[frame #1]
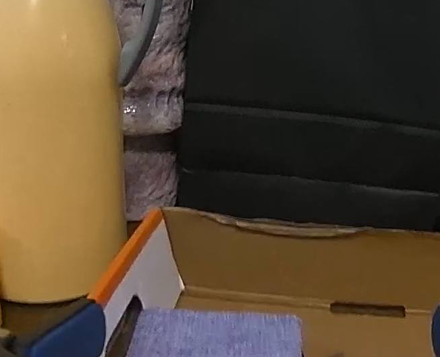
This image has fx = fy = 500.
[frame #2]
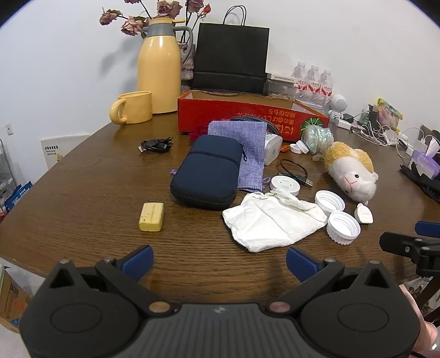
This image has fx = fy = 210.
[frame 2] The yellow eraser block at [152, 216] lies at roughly 192 mm from the camera.
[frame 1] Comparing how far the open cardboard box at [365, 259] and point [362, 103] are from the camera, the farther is point [362, 103].
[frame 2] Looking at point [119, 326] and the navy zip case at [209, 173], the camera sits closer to point [119, 326].
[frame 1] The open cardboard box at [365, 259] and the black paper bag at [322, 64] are 189 mm apart.
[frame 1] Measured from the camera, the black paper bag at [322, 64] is 446 mm away.
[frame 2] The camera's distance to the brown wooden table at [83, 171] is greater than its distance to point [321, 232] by 71 mm.
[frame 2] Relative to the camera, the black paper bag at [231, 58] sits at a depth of 598 mm.
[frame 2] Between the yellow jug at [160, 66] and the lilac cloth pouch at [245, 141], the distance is 394 mm.
